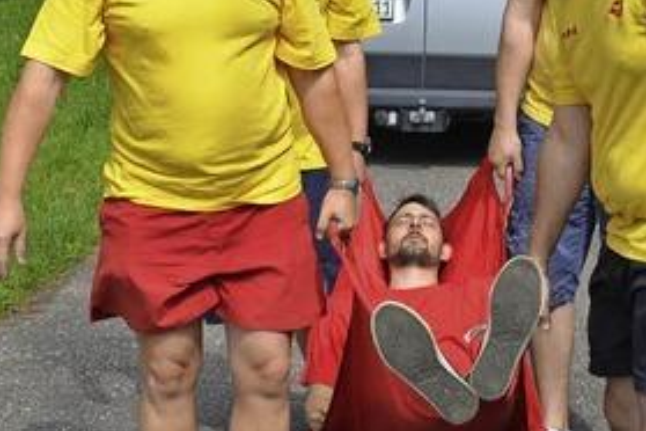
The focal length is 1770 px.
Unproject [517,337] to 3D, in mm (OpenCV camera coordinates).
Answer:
(469, 293, 4281)

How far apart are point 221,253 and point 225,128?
308 mm

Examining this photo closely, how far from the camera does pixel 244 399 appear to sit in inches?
171

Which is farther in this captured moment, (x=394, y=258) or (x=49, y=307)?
(x=49, y=307)

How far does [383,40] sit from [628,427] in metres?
6.31

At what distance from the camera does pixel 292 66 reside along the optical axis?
4.37 m

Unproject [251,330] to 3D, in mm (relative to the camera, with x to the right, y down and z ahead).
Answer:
(-171, 274, 4280)

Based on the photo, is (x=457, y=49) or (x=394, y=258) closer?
(x=394, y=258)

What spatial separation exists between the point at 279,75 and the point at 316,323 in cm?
63

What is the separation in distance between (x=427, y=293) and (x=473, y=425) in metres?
0.55

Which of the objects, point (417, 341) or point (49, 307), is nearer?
point (417, 341)

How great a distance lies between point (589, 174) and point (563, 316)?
127 cm

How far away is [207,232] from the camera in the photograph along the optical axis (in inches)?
167

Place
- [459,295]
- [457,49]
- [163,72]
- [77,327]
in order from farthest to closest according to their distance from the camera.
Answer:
[457,49]
[77,327]
[459,295]
[163,72]

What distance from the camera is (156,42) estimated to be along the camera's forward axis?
4072 millimetres

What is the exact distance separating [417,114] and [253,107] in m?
6.27

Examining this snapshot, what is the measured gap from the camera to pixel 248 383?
4.33m

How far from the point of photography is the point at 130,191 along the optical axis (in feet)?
13.9

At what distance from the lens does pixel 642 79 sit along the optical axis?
3.59 meters

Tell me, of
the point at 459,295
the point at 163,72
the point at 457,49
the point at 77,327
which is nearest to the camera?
the point at 163,72

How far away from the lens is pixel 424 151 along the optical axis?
37.4ft

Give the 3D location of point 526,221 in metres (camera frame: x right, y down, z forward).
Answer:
(0.61, 0.02, 5.31)

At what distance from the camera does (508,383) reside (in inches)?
172
